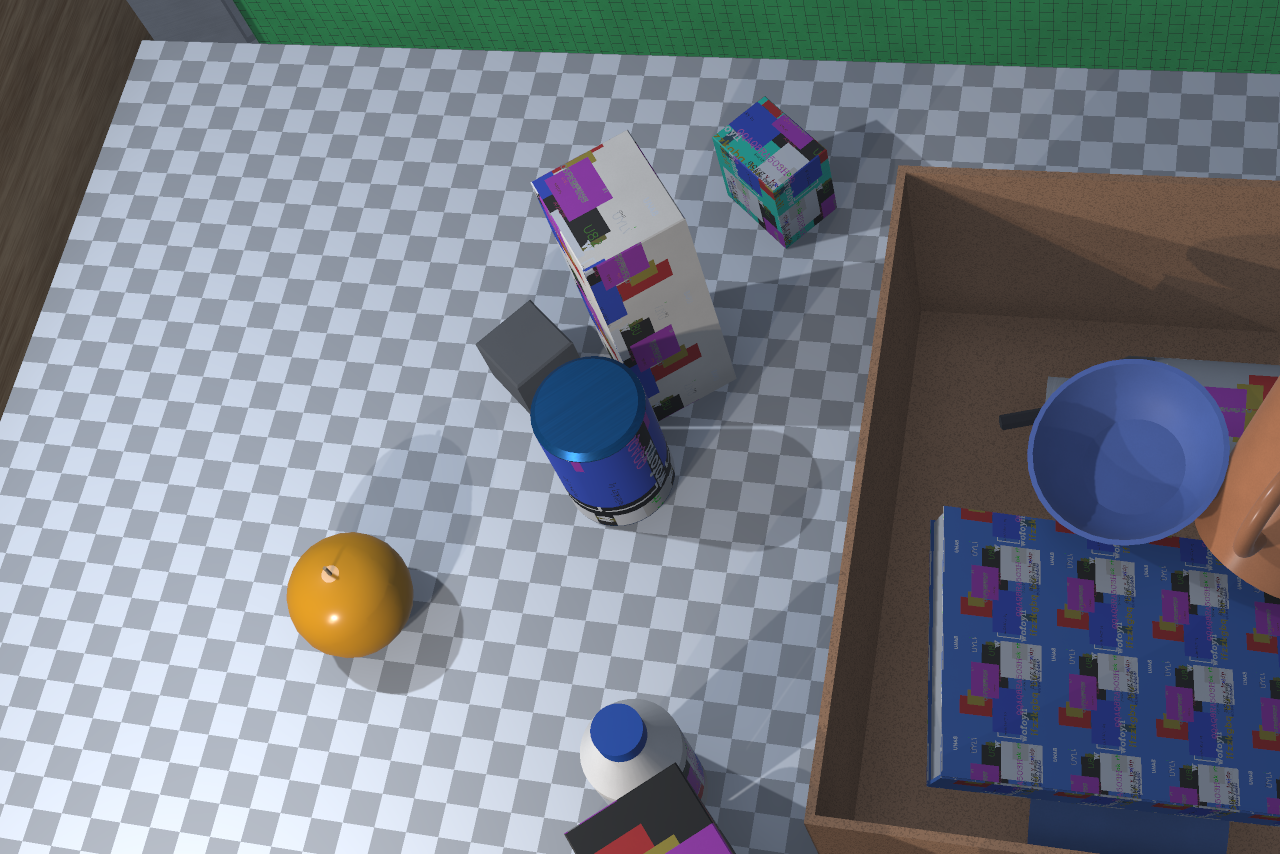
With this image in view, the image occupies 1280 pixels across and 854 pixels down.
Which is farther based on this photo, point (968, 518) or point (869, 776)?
point (869, 776)

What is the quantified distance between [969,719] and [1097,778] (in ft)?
0.242

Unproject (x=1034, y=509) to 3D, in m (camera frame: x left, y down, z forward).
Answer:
(-0.251, 0.053, 1.119)

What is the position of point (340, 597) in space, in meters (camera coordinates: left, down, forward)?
(0.189, 0.108, 1.110)

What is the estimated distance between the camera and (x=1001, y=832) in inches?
40.75

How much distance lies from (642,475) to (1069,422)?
274 mm

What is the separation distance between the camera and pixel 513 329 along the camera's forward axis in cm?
120.2

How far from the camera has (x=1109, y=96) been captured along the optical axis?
1.247 metres

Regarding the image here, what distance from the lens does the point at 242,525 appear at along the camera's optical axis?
48.55 inches

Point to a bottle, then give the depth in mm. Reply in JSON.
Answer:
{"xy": [636, 749], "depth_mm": 973}

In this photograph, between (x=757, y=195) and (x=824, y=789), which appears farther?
(x=757, y=195)

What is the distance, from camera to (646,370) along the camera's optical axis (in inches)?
44.99

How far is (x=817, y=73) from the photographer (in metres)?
1.306

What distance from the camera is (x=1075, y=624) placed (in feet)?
3.133

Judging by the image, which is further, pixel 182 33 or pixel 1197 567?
pixel 182 33

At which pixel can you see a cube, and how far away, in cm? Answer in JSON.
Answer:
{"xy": [525, 351], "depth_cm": 119.2}

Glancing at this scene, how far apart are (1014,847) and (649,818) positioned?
0.181 m

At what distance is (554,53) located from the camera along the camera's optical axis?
1.364m

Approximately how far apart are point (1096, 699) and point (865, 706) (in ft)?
0.549
